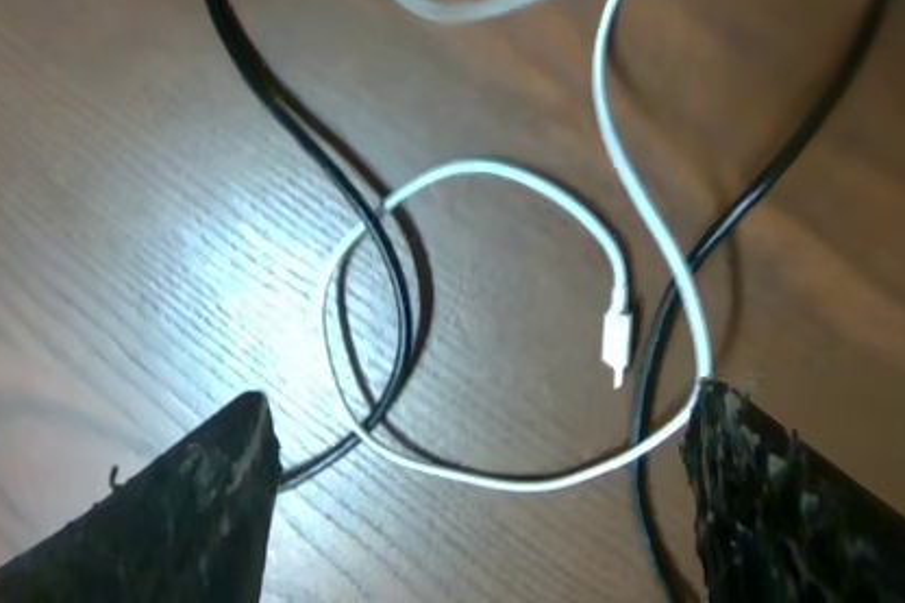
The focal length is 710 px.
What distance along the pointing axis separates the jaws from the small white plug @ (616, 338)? 0.11 metres.
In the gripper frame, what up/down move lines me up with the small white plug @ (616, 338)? Down 0.06 metres.
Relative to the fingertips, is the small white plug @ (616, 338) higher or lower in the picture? Higher.
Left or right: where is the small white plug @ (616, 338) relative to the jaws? Right.
